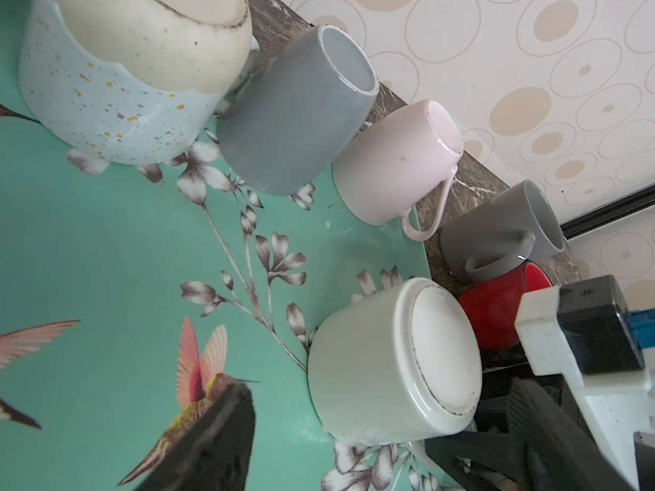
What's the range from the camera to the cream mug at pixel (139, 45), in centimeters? 15.3 centimeters
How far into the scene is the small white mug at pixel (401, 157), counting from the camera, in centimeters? 29.5 centimeters
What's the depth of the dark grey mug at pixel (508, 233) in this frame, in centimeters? 37.3 centimeters
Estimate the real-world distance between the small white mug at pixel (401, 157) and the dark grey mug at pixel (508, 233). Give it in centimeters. 15.3 centimeters
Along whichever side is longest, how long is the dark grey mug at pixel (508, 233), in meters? 0.136 meters
